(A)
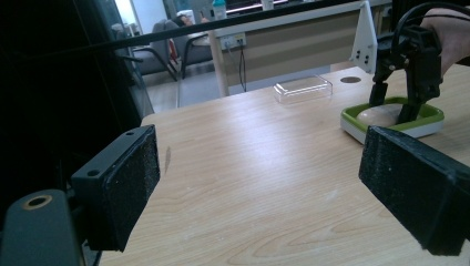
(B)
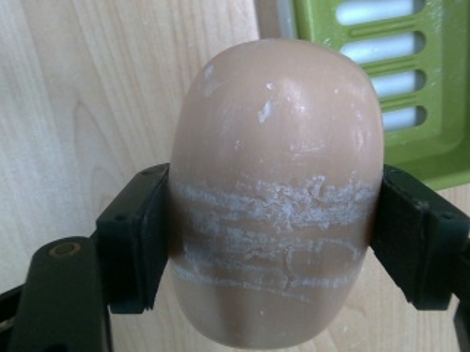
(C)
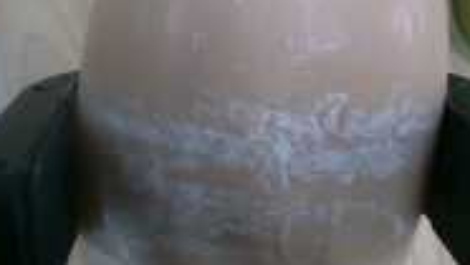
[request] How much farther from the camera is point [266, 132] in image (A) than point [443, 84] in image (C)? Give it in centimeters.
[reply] 38.6 centimetres.
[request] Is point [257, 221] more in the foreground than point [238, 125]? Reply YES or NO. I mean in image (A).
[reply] YES.
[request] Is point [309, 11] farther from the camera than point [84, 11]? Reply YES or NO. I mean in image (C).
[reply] NO.
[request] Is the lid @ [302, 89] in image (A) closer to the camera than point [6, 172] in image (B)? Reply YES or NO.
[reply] NO.
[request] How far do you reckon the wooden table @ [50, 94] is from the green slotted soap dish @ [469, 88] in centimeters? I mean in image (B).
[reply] Approx. 19.2 centimetres.
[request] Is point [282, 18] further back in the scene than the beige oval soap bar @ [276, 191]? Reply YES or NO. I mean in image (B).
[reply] YES.
